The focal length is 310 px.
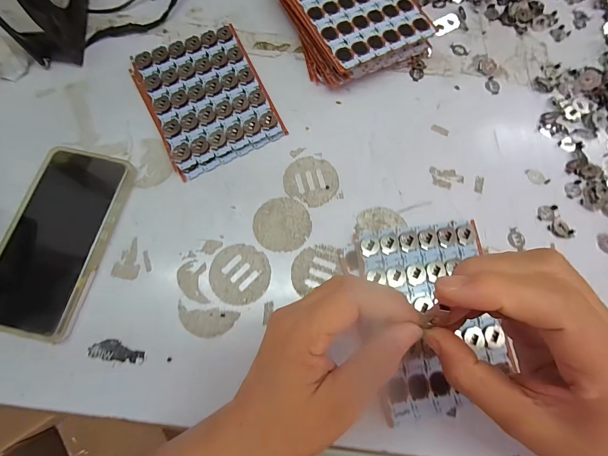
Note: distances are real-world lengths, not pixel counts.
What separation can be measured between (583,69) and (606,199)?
16.1cm

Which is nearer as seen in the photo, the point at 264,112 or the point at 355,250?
the point at 355,250

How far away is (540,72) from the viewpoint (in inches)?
13.95

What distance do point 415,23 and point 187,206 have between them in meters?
0.30

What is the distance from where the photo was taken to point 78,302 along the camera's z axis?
259 mm

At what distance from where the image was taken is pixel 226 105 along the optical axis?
317 millimetres

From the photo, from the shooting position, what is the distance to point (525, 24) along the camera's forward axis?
0.37 metres

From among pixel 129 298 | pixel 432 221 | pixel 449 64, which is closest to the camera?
pixel 129 298

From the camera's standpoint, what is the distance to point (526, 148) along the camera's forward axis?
32.6cm

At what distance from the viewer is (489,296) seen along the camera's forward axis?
0.13m

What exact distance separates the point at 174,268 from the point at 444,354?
22.5 cm

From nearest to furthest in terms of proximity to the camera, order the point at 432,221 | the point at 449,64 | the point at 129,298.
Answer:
the point at 129,298 → the point at 432,221 → the point at 449,64

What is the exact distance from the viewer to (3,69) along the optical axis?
0.33m

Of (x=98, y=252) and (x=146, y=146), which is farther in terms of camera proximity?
(x=146, y=146)

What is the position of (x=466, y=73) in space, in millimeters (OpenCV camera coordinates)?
(187, -179, 355)

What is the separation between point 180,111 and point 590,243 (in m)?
0.43

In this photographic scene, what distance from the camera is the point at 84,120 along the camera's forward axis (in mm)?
324

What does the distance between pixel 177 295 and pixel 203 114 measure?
7.07 inches

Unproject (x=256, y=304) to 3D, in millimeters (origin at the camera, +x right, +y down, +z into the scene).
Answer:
(-43, 67, 271)

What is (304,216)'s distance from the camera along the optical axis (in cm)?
29.6

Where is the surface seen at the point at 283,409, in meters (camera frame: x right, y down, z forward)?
(-0.010, 0.092, 0.155)

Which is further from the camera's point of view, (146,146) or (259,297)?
(146,146)

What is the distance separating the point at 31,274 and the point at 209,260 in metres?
0.22
